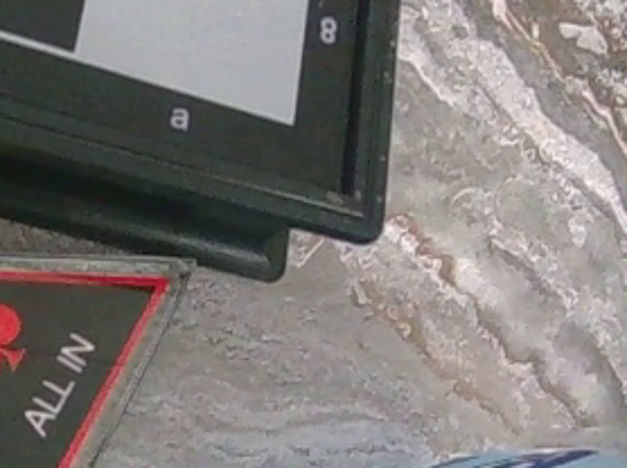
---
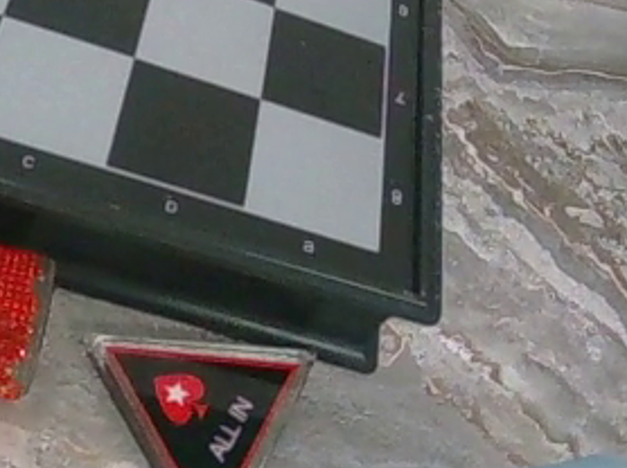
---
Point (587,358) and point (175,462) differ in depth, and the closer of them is point (175,462).
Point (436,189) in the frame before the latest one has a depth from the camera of 222 mm.
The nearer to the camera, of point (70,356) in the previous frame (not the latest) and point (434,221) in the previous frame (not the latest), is point (70,356) in the previous frame (not the latest).
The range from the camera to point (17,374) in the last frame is 208 mm.
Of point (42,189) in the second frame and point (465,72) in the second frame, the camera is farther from point (465,72) in the second frame.
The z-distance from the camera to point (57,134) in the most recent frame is 231 mm.
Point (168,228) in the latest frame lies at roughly 230 mm from the camera.
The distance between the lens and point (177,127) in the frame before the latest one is 147 mm.
